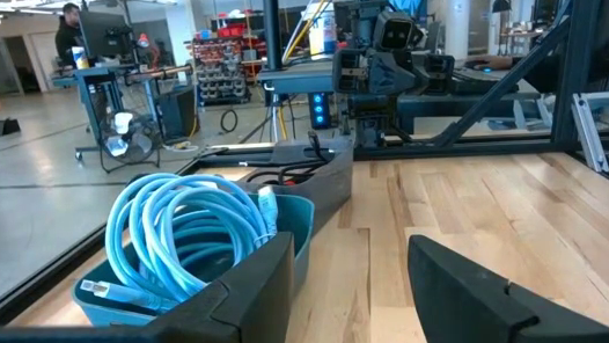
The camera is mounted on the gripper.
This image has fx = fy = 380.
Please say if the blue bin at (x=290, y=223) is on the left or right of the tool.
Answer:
left
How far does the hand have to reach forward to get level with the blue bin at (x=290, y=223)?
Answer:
roughly 25.3 centimeters
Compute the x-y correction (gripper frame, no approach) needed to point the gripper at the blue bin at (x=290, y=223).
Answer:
3.9 centimeters left and 11.4 centimeters down
